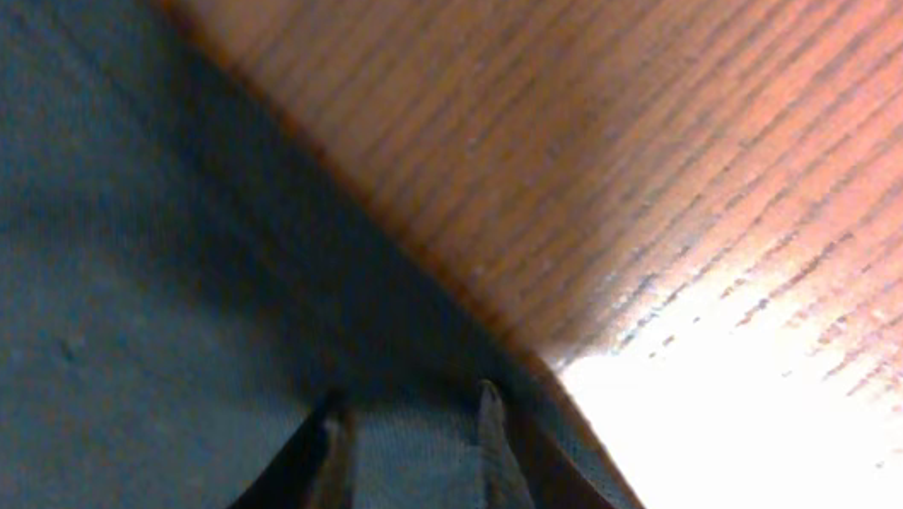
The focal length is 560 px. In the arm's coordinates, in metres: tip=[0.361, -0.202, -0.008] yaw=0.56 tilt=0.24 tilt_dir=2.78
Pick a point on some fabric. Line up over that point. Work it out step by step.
Fabric: at (140, 284)
Where the gripper would land: (418, 411)
Offset right in the picture ≈ -0.052 m
Offset up in the picture ≈ 0.022 m
Picture right, in the arm's axes = (cos(yaw), sin(yaw)) = (cos(0.56), sin(0.56)) = (0.847, 0.531)
Picture up, in the arm's axes = (-sin(yaw), cos(yaw)) = (-0.531, 0.847)
Move = offset right × picture right + offset up × picture up = -0.052 × (0.847, 0.531) + 0.022 × (-0.531, 0.847) = (-0.056, -0.009) m
Goal = tip + move = (0.361, -0.202) + (-0.056, -0.009) = (0.305, -0.211) m
Length of the move = √((-0.056)² + (-0.009)²) = 0.057 m
Lined up to begin with (within 0.02 m)? 0.057 ≥ 0.02, so no
